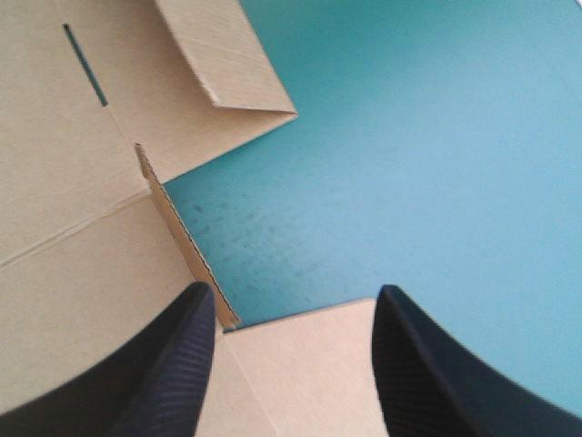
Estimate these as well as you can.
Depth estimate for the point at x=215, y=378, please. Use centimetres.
26.5
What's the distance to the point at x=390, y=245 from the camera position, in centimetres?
29.1
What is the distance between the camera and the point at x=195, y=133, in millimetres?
284
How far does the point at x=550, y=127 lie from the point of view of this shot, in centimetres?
31.7
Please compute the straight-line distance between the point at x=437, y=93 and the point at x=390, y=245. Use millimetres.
111
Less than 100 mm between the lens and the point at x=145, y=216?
no
